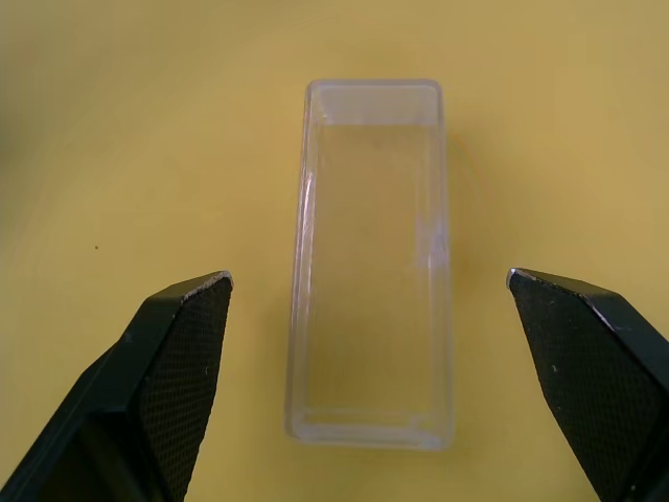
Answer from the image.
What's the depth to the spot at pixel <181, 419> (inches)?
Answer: 3 inches.
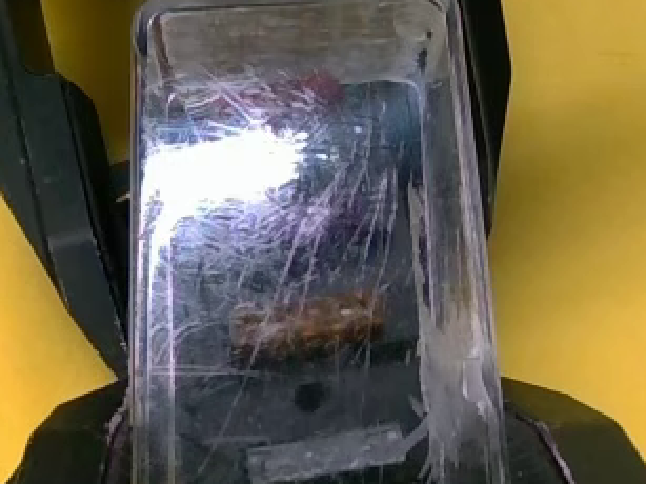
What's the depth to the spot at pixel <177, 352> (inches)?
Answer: 3 inches.
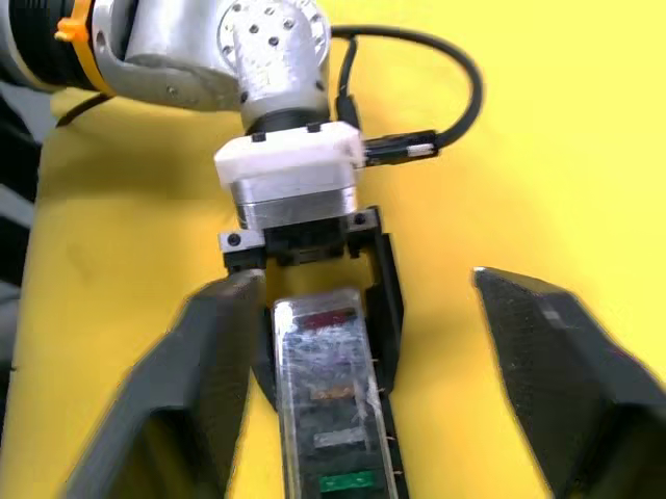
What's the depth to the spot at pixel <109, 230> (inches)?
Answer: 10 inches.
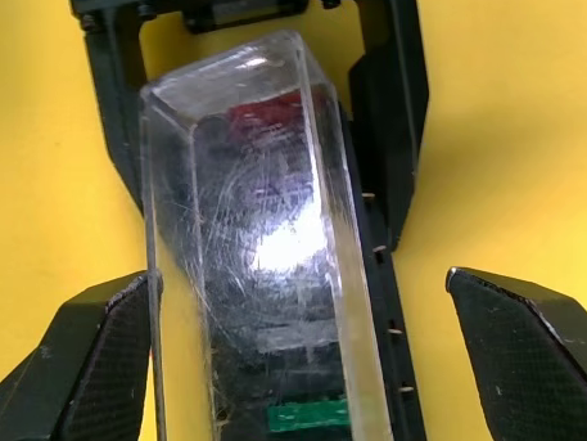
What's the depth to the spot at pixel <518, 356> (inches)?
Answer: 3 inches.
